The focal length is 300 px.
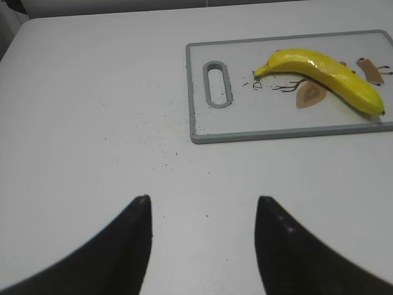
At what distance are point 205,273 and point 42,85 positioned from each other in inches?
16.38

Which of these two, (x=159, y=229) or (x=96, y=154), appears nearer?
(x=159, y=229)

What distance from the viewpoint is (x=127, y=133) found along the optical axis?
0.44 m

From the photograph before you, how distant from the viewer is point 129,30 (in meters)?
0.61

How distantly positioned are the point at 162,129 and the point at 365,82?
0.964 ft

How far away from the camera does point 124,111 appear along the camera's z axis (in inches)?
18.45

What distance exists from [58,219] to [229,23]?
46.3cm

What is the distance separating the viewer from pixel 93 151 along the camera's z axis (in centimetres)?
42.3

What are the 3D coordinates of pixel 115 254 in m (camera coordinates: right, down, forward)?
(-0.021, 0.030, 0.078)

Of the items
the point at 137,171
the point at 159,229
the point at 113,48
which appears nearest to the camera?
the point at 159,229

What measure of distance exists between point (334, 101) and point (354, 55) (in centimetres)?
12.0

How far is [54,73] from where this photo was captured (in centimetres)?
53.9

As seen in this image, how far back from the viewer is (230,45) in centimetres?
55.0

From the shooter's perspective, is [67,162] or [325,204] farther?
[67,162]

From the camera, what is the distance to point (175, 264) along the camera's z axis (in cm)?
32.1

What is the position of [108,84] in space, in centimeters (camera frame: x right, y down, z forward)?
(-15.0, -9.2, 51.1)

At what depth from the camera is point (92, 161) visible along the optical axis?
1.357 ft
